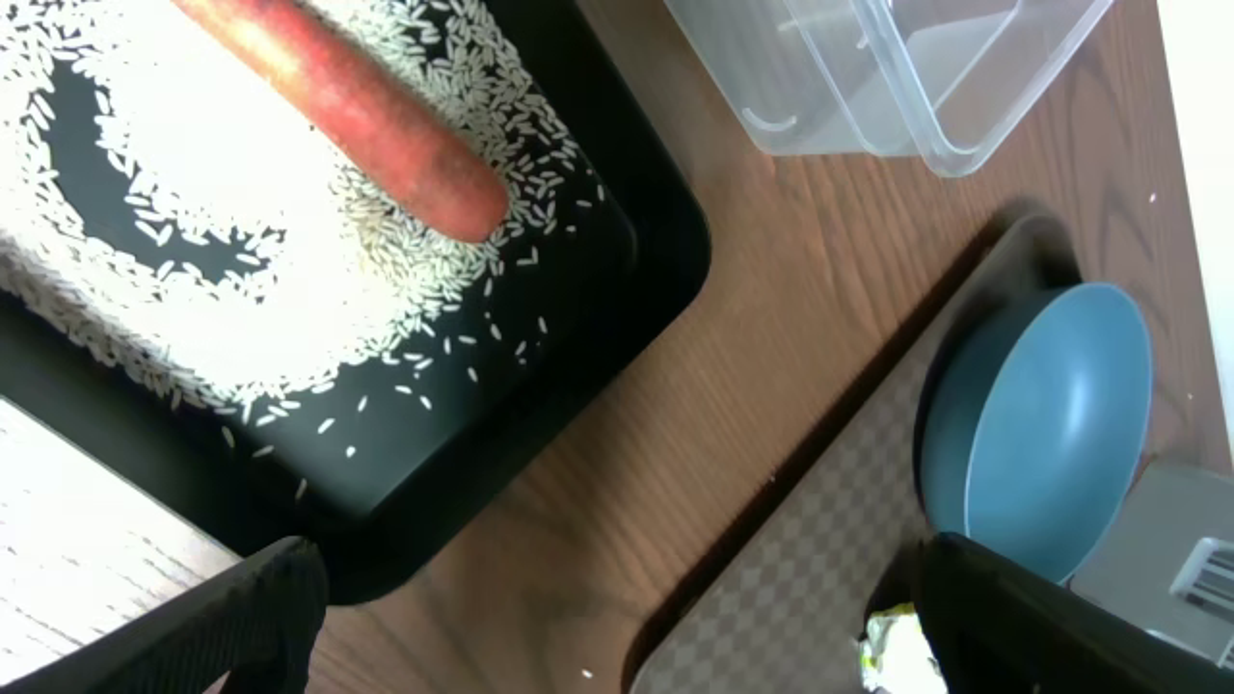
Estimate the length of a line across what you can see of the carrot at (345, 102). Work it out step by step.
True size ~ 2.6 cm
Edges: (322, 129), (378, 66)
Size in the image = sqrt((378 - 322)**2 + (129 - 66)**2) = 84 px
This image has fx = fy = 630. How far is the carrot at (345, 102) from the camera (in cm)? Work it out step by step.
Distance = focal length * true size / size in the image = 630 * 2.6 / 84 = 19.5 cm
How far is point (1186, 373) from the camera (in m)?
0.562
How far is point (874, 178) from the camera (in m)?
0.327
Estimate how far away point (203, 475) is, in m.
0.192
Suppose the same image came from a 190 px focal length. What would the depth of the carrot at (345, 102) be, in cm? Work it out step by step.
Distance = focal length * true size / size in the image = 190 * 2.6 / 84 = 5.9 cm
